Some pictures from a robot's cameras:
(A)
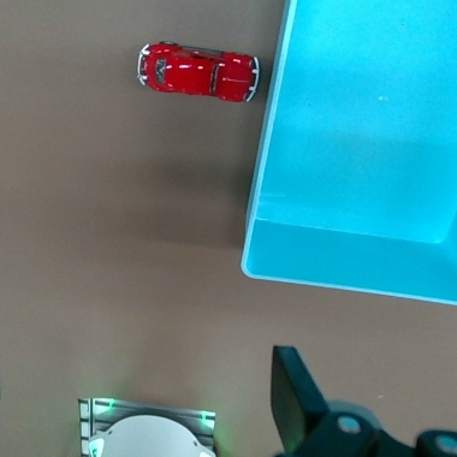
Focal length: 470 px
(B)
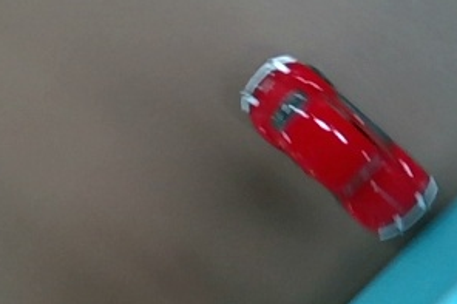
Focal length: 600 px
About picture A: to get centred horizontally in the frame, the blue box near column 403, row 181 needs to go left.
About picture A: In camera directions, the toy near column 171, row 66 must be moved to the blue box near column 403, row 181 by 24.5 cm right, 10.5 cm down and 5.6 cm forward.
